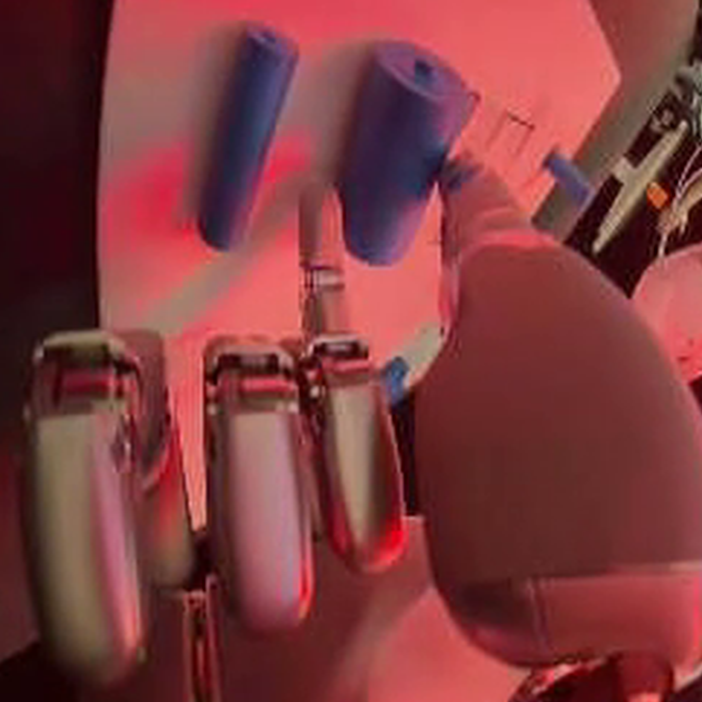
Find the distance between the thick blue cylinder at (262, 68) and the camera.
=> It's about 8.2 centimeters away.
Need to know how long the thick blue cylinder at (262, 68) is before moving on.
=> Around 4.9 centimeters long.
